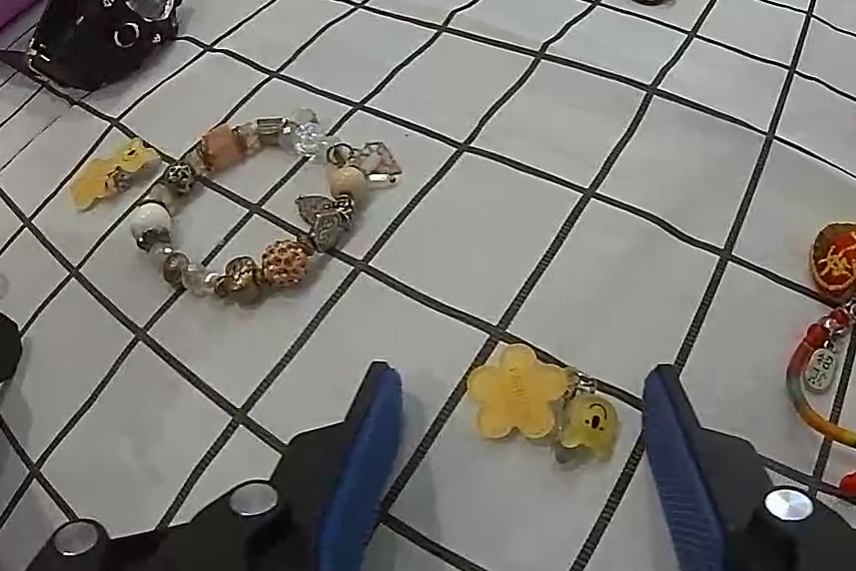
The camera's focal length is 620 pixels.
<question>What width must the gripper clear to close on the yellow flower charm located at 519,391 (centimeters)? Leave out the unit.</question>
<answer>2.1</answer>
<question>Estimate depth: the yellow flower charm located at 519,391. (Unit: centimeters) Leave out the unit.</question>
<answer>12.7</answer>
